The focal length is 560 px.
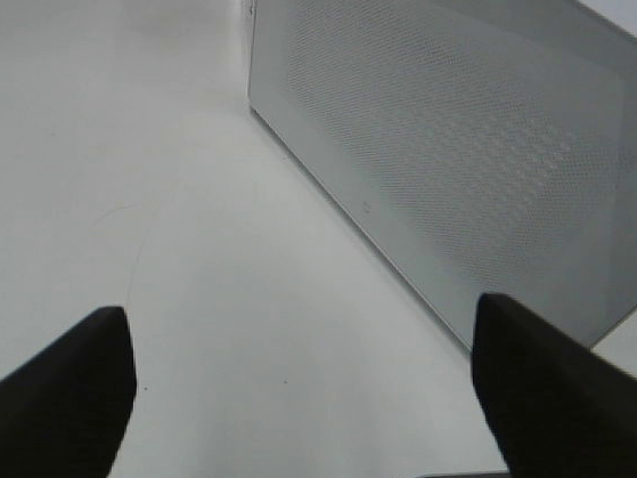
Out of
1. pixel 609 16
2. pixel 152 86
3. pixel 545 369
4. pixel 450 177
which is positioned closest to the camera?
pixel 545 369

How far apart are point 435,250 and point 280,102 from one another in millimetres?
195

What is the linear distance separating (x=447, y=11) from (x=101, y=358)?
0.837 feet

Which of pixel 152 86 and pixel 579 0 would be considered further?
pixel 152 86

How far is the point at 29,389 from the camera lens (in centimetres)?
8.6

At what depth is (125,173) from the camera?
47.1cm

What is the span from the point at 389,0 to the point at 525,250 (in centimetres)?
16.0

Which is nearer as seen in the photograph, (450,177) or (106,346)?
(106,346)

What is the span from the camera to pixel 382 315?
416mm

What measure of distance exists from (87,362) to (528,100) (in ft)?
0.784

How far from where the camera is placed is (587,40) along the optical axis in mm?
235

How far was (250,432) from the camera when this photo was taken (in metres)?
0.354

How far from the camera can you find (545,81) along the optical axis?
259 mm

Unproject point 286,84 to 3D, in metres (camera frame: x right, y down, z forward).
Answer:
(-0.026, -0.128, 0.461)

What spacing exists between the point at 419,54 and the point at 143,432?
0.911 feet

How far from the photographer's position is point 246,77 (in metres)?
0.569

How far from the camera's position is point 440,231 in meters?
0.364

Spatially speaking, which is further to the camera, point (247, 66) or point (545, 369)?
point (247, 66)

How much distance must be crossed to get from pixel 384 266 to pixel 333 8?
0.194 metres

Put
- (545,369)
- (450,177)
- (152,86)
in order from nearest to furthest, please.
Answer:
(545,369)
(450,177)
(152,86)

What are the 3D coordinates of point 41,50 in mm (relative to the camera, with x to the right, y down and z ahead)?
(-280, -190, 559)

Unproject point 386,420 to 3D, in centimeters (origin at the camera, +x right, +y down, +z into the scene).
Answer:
(4.4, 11.6, 36.9)

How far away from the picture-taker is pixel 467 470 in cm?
35.6
